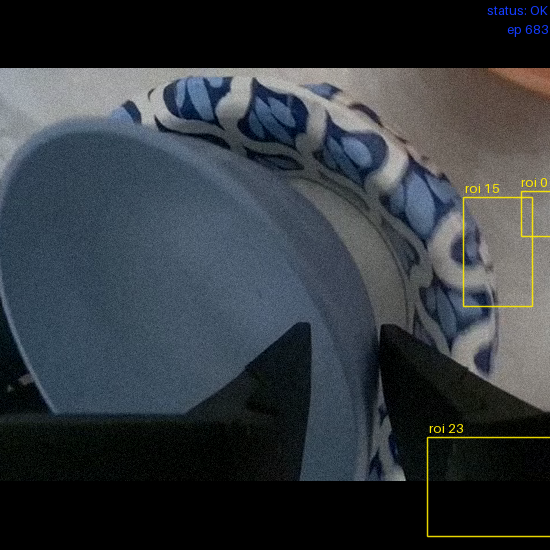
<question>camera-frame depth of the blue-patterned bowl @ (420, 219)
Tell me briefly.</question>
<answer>Depth: 11.1 centimeters.</answer>
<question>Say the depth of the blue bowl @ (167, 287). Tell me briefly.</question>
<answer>15.4 centimeters, roughly.</answer>
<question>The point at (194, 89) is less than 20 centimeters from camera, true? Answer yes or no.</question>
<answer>Yes.</answer>
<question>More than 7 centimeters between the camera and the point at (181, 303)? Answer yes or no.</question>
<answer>Yes.</answer>
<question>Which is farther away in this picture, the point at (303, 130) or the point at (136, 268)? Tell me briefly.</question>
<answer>Looks like the point at (136, 268).</answer>
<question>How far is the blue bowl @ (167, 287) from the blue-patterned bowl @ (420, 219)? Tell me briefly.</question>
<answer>~10.0 centimeters</answer>
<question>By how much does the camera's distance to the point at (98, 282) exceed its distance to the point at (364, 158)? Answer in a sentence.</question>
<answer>My estimate is 3.7 centimeters.</answer>
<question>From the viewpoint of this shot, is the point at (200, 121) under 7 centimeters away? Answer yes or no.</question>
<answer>No.</answer>
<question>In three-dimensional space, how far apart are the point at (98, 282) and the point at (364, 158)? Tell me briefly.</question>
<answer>Best guess: 11.1 centimeters.</answer>
